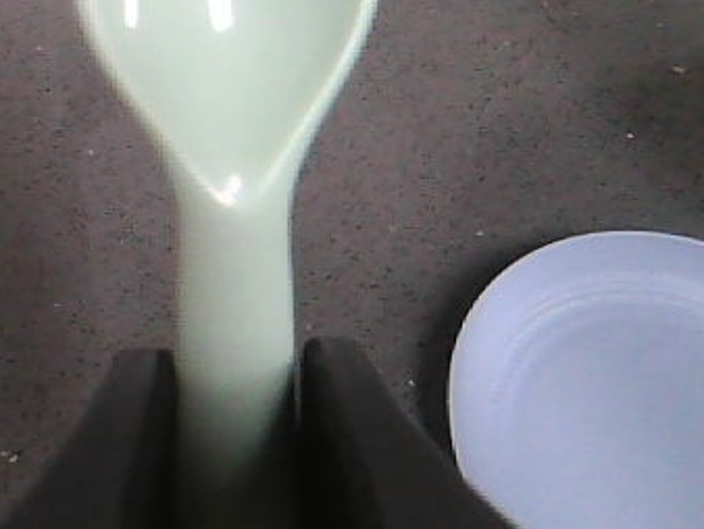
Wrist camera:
<question>I need to know if pixel column 284, row 55 is closer than 8 centimetres to the camera. Return a boolean.</question>
<answer>false</answer>
<question>Of pixel column 344, row 284 and pixel column 186, row 234, which is a longer way from the camera?</question>
<answer>pixel column 344, row 284</answer>
<question>Could you estimate how far pixel column 228, row 153 is from the camera? A rough figure will do.</question>
<answer>11 centimetres</answer>
<question>is pixel column 282, row 459 further away than 7 centimetres from cam
Return a boolean.</question>
<answer>true</answer>
